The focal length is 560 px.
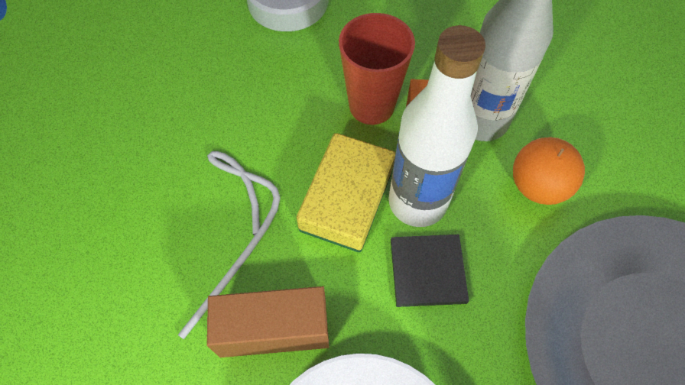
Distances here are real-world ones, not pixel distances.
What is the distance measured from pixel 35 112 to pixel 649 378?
66.3cm

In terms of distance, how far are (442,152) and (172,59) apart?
0.37 m

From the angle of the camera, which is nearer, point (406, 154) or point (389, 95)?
point (406, 154)

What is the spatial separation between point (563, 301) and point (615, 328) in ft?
0.17

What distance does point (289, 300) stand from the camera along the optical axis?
0.46 meters

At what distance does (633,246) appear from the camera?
52.8 centimetres

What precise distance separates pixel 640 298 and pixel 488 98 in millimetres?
231

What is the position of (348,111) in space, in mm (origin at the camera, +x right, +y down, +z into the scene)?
(6, -89, 611)

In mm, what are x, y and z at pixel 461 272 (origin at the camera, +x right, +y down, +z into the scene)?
(111, 74, 519)

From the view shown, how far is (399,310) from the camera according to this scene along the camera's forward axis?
20.19 inches

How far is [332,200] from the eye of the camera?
1.723ft

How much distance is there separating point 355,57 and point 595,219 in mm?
290

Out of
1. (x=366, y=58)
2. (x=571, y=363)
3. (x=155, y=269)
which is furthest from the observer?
(x=366, y=58)

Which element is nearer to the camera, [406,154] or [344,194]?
[406,154]

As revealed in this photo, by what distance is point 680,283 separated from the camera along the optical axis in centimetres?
51.9

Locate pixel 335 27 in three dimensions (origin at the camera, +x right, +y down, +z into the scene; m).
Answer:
(-0.009, -0.197, 0.664)

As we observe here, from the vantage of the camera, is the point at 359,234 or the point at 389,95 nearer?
the point at 359,234

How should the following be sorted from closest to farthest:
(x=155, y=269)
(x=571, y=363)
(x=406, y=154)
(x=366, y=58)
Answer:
(x=406, y=154), (x=571, y=363), (x=155, y=269), (x=366, y=58)

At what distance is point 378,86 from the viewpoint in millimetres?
529

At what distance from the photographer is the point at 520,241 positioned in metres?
0.54

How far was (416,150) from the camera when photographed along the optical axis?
16.99 inches

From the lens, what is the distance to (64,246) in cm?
54.2

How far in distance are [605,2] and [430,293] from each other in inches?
17.21
